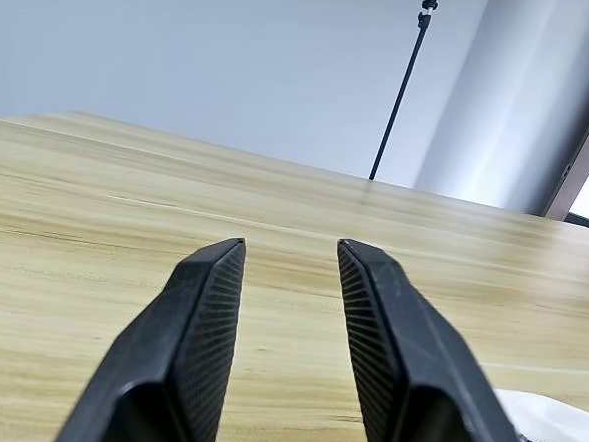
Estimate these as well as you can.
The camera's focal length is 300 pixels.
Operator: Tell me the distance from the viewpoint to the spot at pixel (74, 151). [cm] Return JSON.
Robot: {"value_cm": 47.2}
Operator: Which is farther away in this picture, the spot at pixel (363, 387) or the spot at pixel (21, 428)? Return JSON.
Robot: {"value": "spot at pixel (21, 428)"}
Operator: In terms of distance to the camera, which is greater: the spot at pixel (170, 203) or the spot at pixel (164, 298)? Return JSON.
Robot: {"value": "spot at pixel (170, 203)"}
